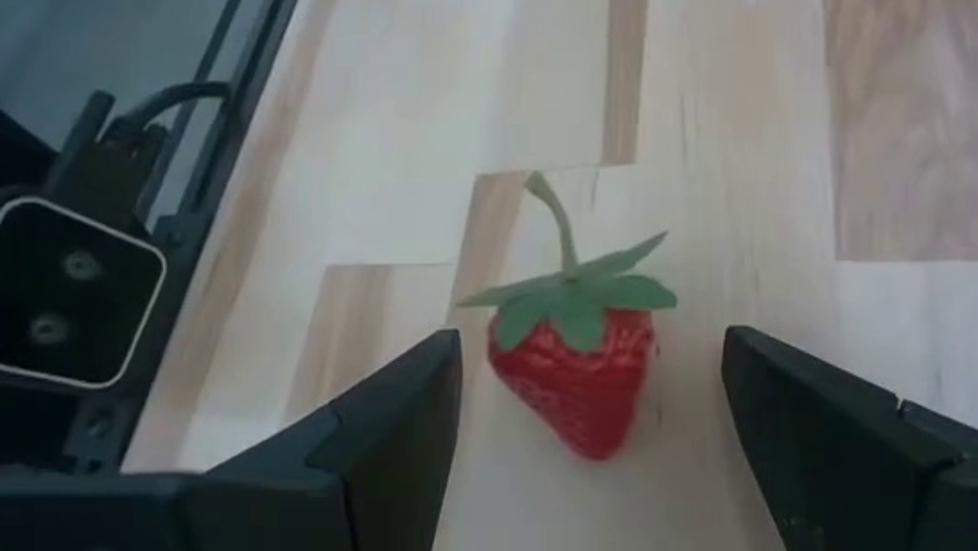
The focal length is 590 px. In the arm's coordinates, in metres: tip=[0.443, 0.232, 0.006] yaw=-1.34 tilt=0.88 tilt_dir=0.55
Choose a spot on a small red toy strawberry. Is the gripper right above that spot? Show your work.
Small red toy strawberry: at (573, 368)
Spot straight below the gripper: (595, 348)
Offset right in the image ≈ 0.001 m
Offset up in the image ≈ -0.008 m
Image right, in the arm's axes = (cos(yaw), sin(yaw)) = (cos(-1.34), sin(-1.34)) = (0.229, -0.973)
Image up, in the arm's axes = (-sin(yaw), cos(yaw)) = (0.973, 0.229)
Move = offset right * image right + offset up * image up = 0.001 * (0.229, -0.973) + (-0.008) * (0.973, 0.229) = (-0.008, -0.003) m
New position = tip + move = (0.443, 0.232) + (-0.008, -0.003) = (0.435, 0.229) m
Length of the move = sqrt((-0.008)^2 + (-0.003)^2) = 0.009 m
Lined up (within 0.02 m)? 0.009 < 0.02, so yes
